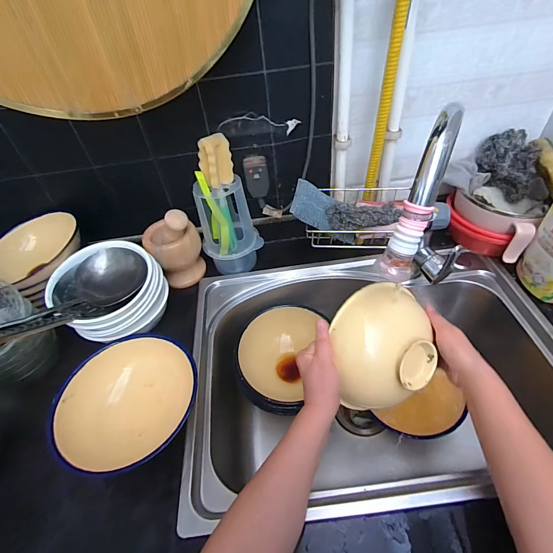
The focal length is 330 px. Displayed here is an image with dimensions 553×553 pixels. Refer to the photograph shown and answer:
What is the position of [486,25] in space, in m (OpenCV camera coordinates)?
(0.321, -0.384, 0.505)

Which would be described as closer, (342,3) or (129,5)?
(129,5)

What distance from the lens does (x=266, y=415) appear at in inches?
24.82

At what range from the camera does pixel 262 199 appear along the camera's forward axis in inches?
26.02

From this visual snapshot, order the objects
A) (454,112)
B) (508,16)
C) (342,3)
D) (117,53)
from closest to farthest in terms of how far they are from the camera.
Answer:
(454,112), (117,53), (342,3), (508,16)

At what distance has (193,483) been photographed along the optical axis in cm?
42.2

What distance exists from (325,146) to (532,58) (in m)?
0.359

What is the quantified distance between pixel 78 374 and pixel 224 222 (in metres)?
0.331

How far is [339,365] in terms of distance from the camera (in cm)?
44.9

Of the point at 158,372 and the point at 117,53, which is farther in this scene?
the point at 158,372

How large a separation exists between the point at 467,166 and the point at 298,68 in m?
0.367

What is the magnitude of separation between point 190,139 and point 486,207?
0.546m

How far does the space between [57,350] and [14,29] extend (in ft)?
1.485

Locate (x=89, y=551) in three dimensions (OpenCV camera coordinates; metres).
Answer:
(-0.225, 0.330, 0.396)

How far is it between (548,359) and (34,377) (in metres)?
0.804

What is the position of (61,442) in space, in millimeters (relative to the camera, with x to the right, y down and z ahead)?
(-271, 209, 416)

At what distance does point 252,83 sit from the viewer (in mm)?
532

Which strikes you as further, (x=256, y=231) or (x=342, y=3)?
(x=256, y=231)

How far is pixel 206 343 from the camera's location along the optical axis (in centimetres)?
57.7

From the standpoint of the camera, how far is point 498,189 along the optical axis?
0.635 meters

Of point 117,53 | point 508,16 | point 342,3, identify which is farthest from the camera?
point 508,16

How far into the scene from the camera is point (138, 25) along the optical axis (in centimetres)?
37.3

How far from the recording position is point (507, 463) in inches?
13.50
